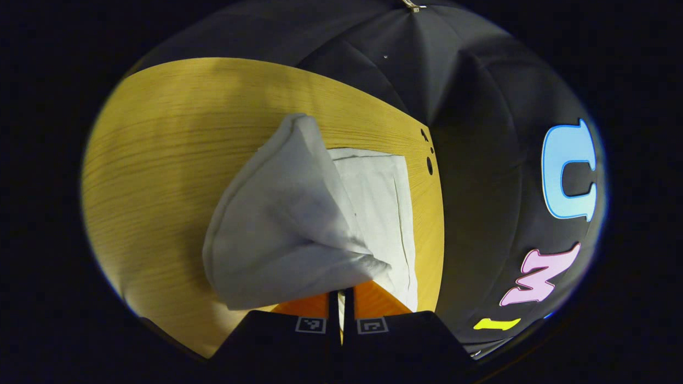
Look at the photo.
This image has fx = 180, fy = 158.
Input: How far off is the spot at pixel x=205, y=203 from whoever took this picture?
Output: 3.0 in
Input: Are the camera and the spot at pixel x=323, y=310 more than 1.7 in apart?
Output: Yes
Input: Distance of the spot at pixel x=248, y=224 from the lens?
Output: 3.7 in
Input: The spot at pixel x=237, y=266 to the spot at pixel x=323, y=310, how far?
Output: 2.4 in
